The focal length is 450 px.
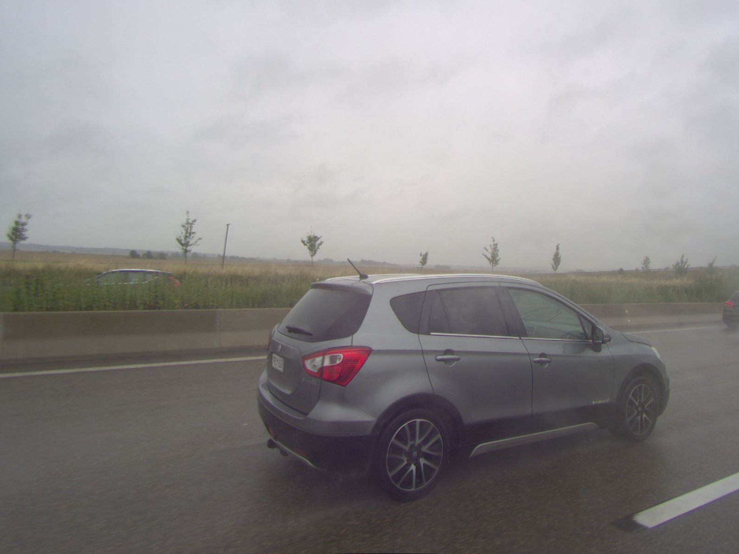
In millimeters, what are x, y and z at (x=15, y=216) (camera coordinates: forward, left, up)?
(28498, 21369, 3515)

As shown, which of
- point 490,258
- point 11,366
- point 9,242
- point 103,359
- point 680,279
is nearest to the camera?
point 103,359

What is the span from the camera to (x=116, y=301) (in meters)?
9.31

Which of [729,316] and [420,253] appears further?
[420,253]

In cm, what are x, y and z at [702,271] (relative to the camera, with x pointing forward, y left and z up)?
(2008, -1516, 23)

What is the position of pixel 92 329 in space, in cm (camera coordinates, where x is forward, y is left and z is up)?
(866, 514, -95)

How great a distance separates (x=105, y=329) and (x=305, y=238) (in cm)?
2842

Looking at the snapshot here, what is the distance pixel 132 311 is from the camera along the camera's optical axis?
9.11 meters

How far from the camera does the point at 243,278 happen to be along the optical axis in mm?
10990

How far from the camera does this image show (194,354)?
8.44 feet

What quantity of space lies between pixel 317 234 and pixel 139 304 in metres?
28.4

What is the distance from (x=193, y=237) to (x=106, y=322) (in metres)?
25.5

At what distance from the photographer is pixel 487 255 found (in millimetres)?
46448

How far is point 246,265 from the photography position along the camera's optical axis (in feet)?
105

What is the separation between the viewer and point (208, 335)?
285cm

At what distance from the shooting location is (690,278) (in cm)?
2118

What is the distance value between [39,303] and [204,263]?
2326 centimetres

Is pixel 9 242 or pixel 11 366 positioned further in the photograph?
pixel 9 242

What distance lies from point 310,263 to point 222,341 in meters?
34.7

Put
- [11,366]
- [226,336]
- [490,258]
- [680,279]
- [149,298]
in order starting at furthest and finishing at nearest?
1. [490,258]
2. [680,279]
3. [149,298]
4. [11,366]
5. [226,336]

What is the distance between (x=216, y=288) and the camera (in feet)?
34.5

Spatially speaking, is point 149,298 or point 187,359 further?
point 149,298

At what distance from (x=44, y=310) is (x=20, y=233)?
2565cm
